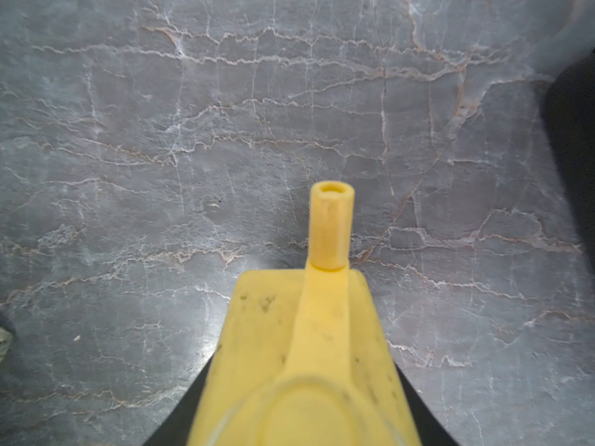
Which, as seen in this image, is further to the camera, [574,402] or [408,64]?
[574,402]

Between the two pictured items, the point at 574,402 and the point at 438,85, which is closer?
the point at 438,85

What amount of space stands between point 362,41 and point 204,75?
0.075 m

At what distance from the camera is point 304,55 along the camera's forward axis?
4.54 inches

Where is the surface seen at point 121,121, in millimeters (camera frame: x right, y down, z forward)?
(-83, -45, 121)

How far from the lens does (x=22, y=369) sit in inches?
5.56

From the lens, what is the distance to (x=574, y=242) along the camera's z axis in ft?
0.406

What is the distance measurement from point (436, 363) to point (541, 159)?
4.30 inches

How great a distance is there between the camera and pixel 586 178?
0.106 metres

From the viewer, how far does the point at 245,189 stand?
4.90 inches

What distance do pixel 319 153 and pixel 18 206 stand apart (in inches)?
5.92

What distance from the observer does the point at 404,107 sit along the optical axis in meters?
0.117

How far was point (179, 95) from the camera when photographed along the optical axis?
119 mm

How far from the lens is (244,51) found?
116 millimetres

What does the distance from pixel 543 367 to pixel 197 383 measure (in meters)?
0.175

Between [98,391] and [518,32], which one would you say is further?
[98,391]

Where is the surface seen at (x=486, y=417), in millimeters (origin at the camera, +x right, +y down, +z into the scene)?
(104, 100, 139)

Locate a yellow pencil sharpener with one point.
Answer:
(301, 330)
